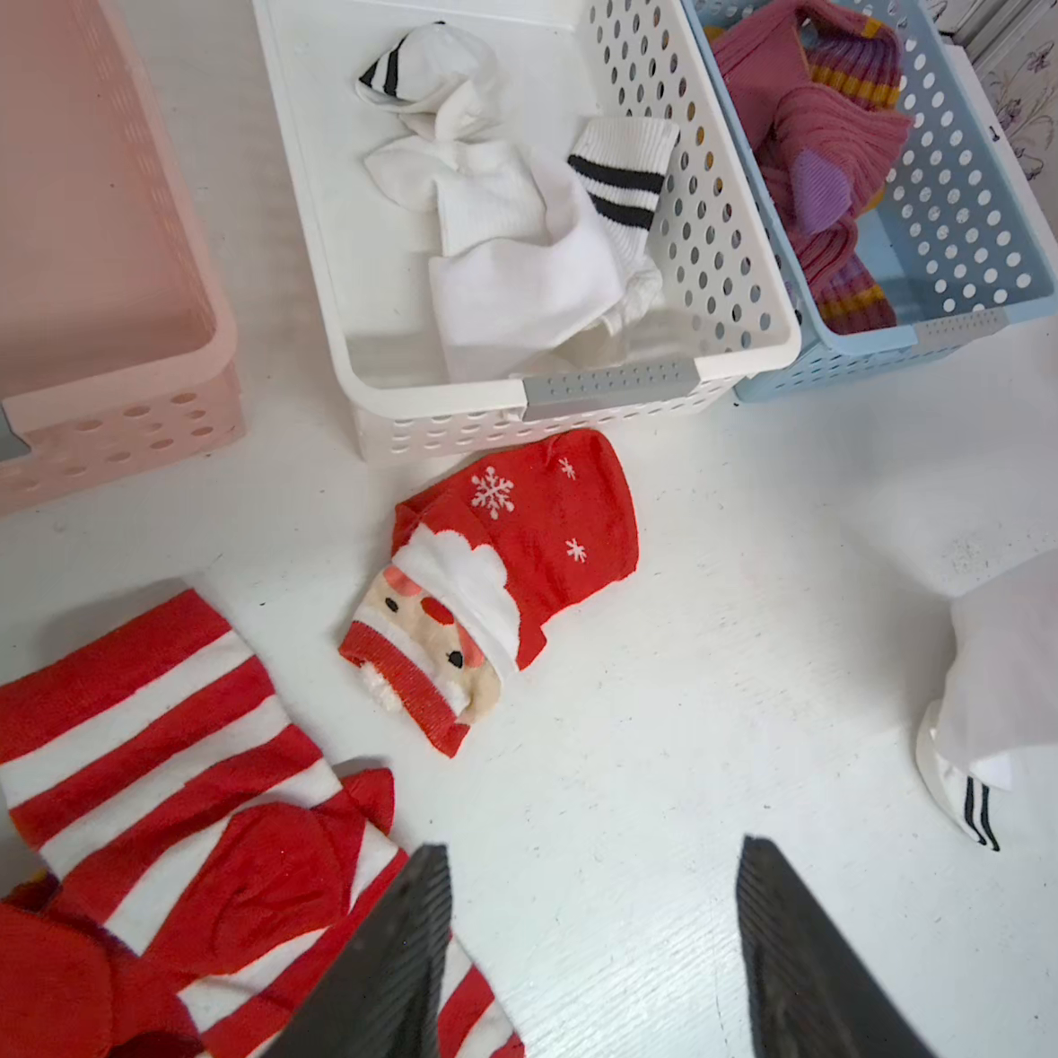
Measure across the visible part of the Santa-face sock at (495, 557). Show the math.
Real span ~ 15.6 cm
Edges: (370, 687), (608, 443)
Span in the image = sqrt((608 - 370)**2 + (687 - 443)**2) = 341 px
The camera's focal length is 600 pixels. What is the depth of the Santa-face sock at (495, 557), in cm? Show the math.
Depth = focal length * real span / span in the image = 600 * 15.6 / 341 = 27.4 cm
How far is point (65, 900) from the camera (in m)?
0.186
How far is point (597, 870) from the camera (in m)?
0.275
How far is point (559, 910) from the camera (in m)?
0.265
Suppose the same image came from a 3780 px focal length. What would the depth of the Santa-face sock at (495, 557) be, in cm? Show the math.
Depth = focal length * real span / span in the image = 3780 * 15.6 / 341 = 172.9 cm
